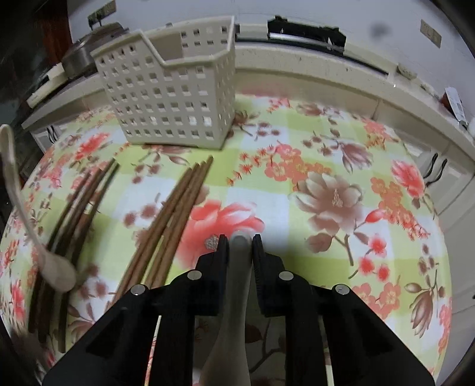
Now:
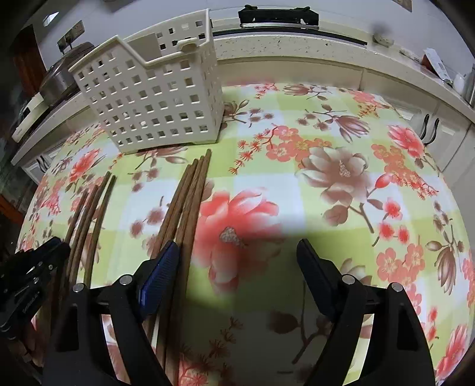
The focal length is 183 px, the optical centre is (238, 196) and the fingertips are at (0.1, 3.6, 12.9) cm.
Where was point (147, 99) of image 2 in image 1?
[160, 97]
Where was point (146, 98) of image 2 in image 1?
[159, 96]
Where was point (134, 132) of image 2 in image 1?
[143, 125]
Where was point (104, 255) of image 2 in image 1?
[96, 238]
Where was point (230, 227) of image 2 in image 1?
[216, 236]
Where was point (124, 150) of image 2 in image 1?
[132, 140]
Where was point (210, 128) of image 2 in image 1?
[215, 135]
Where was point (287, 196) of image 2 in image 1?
[275, 215]
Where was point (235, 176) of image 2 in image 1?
[230, 187]
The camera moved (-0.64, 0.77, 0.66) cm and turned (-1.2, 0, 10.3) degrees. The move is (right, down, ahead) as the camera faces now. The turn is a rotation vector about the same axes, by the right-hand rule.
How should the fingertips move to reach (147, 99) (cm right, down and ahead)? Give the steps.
Same point in image 1: (160, 97)
Lens distortion: too large to triangulate
Estimated depth ≈ 14.6 cm
Right of the camera ≈ -9.0 cm
Down from the camera ≈ -9.6 cm
From the fingertips = (right, down, depth) − fingertips = (-9.0, -9.6, 14.6) − (0.1, 3.6, 12.9) = (-9.1, -13.2, 1.7) cm
Between the fingers? no
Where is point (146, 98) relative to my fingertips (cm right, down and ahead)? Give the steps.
Same point in image 1: (159, 96)
Lens distortion: too large to triangulate
Estimated depth ≈ 14.5 cm
Right of the camera ≈ -9.1 cm
Down from the camera ≈ -9.7 cm
From the fingertips = (right, down, depth) − fingertips = (-9.1, -9.7, 14.5) − (0.1, 3.6, 12.9) = (-9.2, -13.3, 1.6) cm
Between the fingers? no
